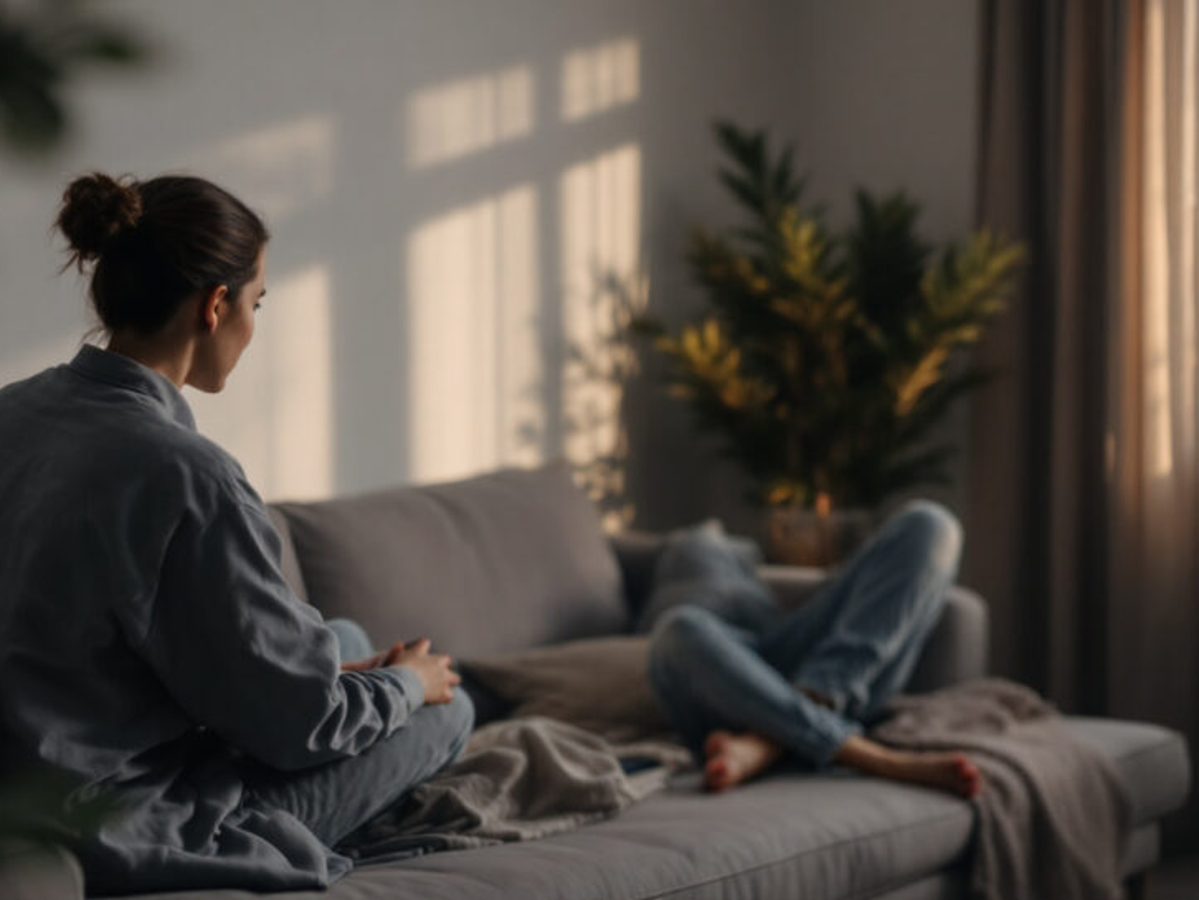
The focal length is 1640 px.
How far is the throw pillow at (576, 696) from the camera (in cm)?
274.0
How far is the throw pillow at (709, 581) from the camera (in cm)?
309.6
